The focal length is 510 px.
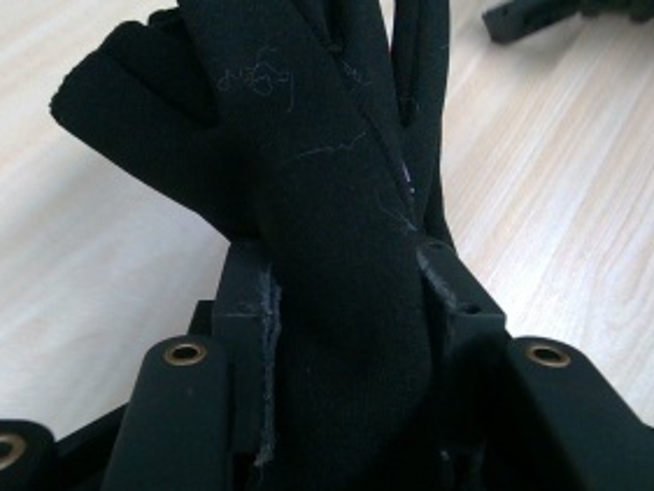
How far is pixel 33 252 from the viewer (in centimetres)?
19.2

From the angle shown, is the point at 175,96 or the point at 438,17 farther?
the point at 438,17

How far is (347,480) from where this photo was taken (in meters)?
0.08

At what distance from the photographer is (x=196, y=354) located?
72 mm

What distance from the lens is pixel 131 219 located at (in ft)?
0.67

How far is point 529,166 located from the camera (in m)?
0.26

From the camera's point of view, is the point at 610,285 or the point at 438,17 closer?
the point at 438,17

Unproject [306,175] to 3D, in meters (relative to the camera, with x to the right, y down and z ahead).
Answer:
(-0.004, -0.012, 0.090)

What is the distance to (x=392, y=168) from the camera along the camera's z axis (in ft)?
0.31

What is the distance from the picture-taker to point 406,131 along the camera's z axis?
115 millimetres

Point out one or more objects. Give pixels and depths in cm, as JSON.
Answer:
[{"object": "glove", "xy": [322, 173], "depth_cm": 8.9}]

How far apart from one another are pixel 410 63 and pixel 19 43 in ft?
0.66

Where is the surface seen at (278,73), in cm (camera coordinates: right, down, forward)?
(-0.9, -3.2, 9.2)

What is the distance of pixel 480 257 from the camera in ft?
0.76

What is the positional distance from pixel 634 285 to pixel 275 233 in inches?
8.46

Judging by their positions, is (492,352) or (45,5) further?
(45,5)

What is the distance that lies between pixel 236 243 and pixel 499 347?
0.06m

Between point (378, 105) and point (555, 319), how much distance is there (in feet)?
0.55
